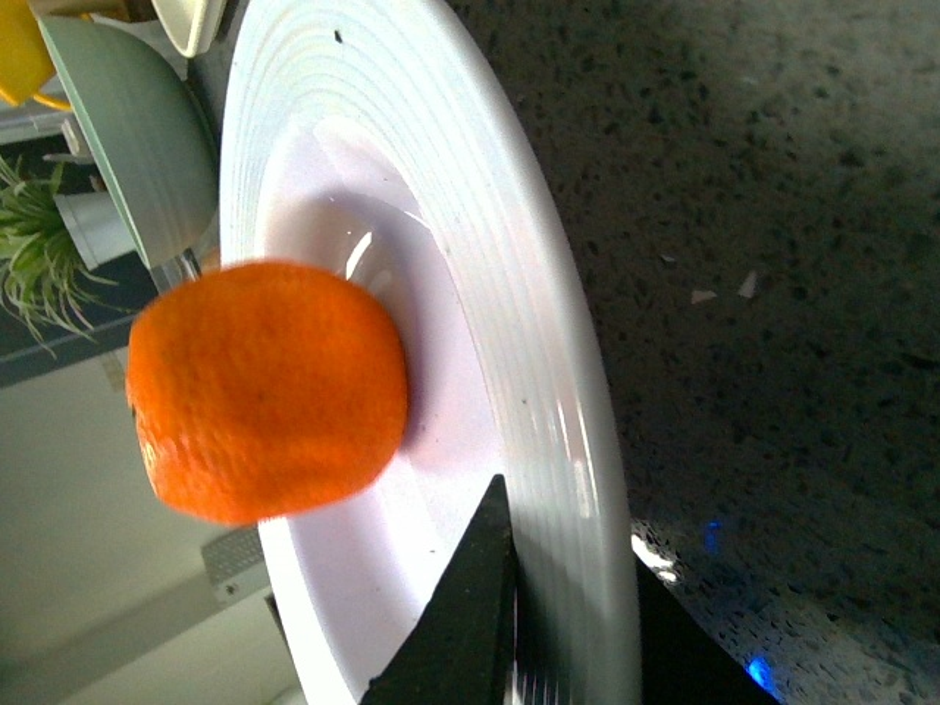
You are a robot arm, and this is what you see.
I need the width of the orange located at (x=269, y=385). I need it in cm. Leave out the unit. 6.5
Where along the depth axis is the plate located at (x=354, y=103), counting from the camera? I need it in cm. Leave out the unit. 10.6
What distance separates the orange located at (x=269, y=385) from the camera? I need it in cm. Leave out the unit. 13.2
